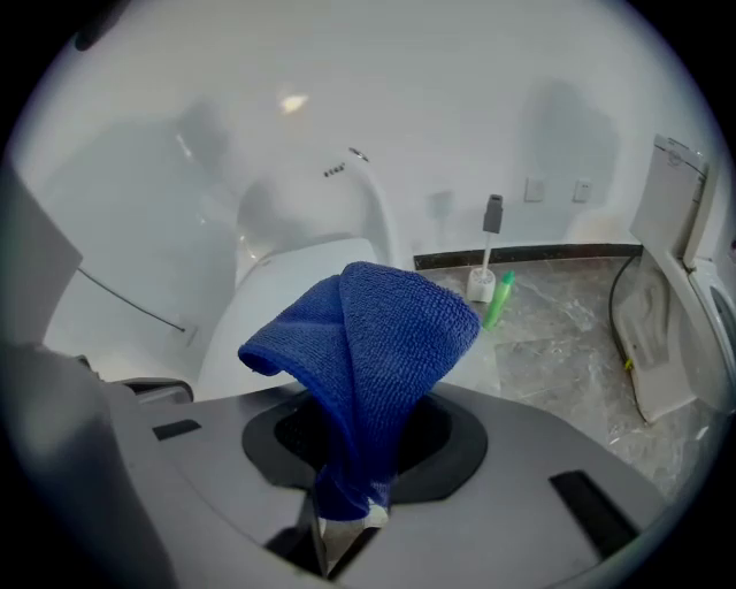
Input: Let me know the depth of pixel (422, 167). Answer in a sentence.
Output: It's 51.1 cm away.
Input: For this image, determine the depth of pixel (405, 410). Tell me briefly.
Output: Roughly 6.8 cm from the viewpoint.
Input: From where the camera sits, does pixel (462, 338) lie nearer than the toilet brush holder? Answer yes or no.
Output: yes
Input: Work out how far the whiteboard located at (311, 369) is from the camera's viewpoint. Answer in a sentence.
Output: I can't tell, because I don't see any whiteboard.
Input: how far is it pixel (528, 326) to the cloth located at (380, 334)
Tell me briefly.
Output: Estimated: 76.5 cm.
